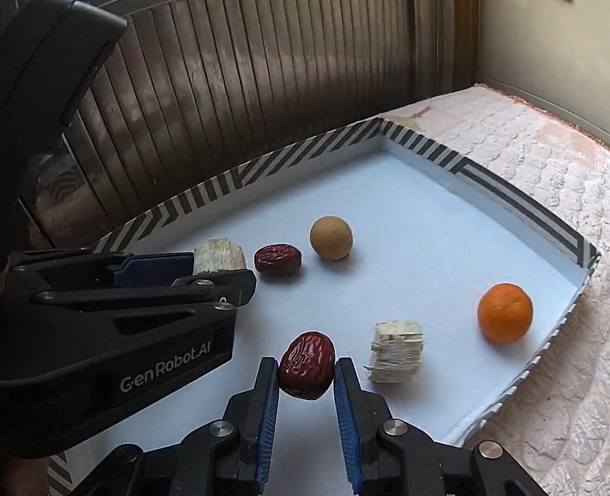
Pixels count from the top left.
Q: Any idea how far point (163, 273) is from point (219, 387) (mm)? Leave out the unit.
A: 67
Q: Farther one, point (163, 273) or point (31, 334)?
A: point (163, 273)
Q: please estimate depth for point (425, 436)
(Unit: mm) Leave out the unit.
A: 67
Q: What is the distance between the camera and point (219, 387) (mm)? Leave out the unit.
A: 146
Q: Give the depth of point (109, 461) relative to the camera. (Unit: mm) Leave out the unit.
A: 54
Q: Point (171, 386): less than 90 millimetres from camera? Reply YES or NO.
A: YES
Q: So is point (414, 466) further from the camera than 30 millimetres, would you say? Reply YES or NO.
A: YES
